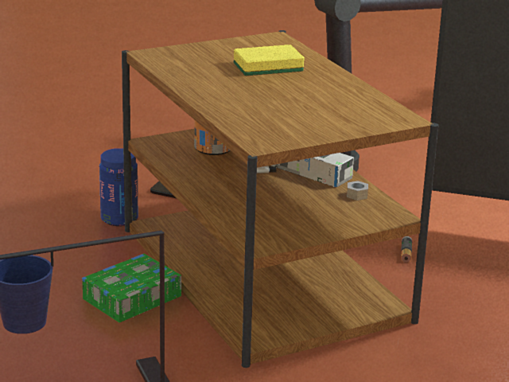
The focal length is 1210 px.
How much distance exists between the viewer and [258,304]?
6.226 ft

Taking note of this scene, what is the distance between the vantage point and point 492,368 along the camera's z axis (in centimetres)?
178.4

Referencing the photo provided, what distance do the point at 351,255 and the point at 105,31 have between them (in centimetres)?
132.6

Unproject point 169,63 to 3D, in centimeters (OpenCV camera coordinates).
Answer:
(-13.9, -20.7, 196.0)

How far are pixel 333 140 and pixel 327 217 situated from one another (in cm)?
17.5

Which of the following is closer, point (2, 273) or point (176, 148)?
point (2, 273)

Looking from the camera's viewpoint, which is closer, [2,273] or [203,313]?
[2,273]

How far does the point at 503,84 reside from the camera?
2.045 metres

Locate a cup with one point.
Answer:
(25, 298)

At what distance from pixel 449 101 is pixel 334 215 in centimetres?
38.0

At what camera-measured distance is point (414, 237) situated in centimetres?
215.8

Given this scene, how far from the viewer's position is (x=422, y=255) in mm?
1839

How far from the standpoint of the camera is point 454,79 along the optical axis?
206.4cm

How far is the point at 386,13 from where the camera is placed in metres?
3.391

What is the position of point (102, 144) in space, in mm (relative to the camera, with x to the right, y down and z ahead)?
(-313, -96, 2495)

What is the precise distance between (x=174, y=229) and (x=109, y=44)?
3.514 feet

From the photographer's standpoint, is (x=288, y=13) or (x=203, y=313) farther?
(x=288, y=13)

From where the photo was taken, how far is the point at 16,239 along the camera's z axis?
210.6cm

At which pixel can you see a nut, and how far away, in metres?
(357,190), 1.875 metres
